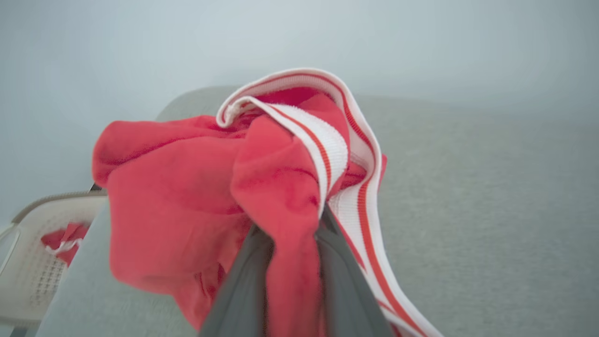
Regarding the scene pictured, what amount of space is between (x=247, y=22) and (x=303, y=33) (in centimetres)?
8.9

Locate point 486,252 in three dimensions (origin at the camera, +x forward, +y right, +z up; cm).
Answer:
(22.2, 18.7, -8.9)

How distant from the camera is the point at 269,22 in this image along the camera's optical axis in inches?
13.87

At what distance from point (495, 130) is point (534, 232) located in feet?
0.558

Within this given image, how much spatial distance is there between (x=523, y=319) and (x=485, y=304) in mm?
34

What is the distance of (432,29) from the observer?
1.023 feet

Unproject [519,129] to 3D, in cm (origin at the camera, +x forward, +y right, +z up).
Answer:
(34.5, 34.4, 5.2)

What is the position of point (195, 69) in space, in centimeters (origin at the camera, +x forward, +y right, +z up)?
(43.8, -19.6, 18.0)

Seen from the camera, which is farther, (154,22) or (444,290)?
(154,22)

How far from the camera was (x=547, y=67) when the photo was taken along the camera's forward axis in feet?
1.039

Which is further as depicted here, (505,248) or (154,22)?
(154,22)

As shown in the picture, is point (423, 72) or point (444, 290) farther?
point (423, 72)

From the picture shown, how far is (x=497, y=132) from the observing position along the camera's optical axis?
1.111 feet

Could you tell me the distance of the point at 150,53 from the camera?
1.386 feet

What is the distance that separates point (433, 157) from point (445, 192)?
0.176 ft

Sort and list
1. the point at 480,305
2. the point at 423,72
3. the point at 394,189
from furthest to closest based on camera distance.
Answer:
1. the point at 423,72
2. the point at 394,189
3. the point at 480,305

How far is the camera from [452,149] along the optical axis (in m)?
0.312

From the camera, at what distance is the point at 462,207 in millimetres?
254

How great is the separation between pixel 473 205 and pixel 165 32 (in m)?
0.522

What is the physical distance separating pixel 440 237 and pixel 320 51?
312mm

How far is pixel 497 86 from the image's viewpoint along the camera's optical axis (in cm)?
35.2

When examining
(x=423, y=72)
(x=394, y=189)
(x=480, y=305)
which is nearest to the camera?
(x=480, y=305)

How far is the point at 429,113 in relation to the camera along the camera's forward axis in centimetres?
35.5
